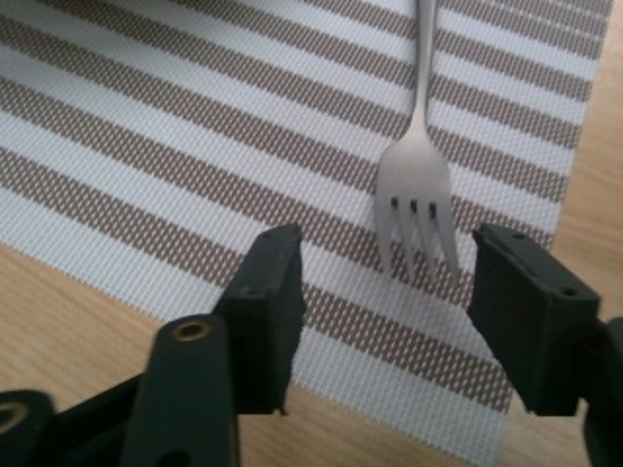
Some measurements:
Operator: is the metal fork located at [413, 183] behind the surface at [493, 277] depth-wise
Answer yes or no.
Robot: Yes.
Operator: Camera distance of the striped placemat located at [86, 146]?
Robot: It's about 6 inches away.
Operator: How much distance separates the camera from the surface at [328, 355]?
Robot: 5 inches from the camera.
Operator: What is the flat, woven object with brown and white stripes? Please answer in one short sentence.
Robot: It is a placemat.
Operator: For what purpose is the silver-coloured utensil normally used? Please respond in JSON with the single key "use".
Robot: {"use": "picking up and eating food"}
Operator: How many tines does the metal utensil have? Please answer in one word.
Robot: Four
Operator: Of the surface at [528, 195] and the surface at [477, 45], which lies nearer to the camera?
Robot: The surface at [528, 195] sits closer.
